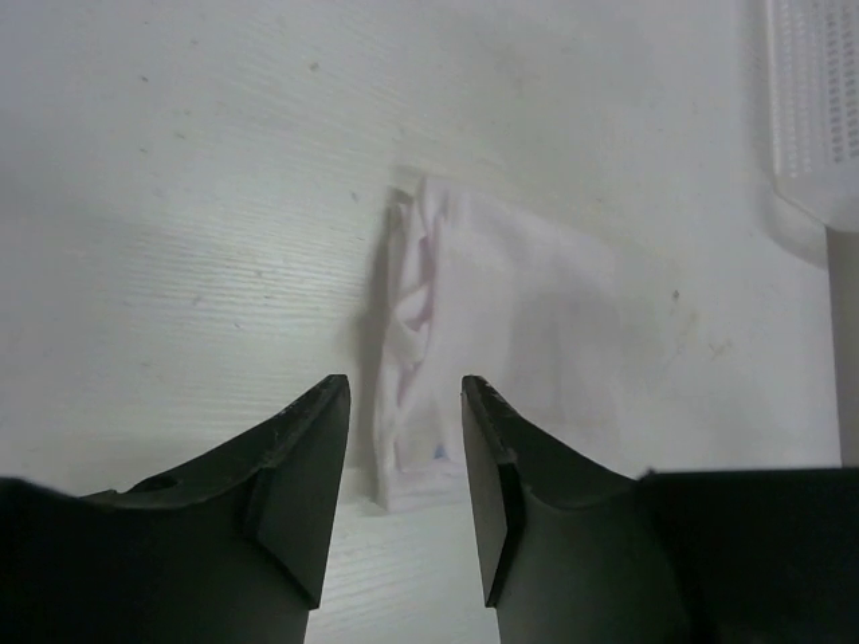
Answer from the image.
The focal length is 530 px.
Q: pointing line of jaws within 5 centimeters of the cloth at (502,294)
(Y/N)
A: N
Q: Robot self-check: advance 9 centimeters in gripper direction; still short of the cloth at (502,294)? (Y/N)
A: Y
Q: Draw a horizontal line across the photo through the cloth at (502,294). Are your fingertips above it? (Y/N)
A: N
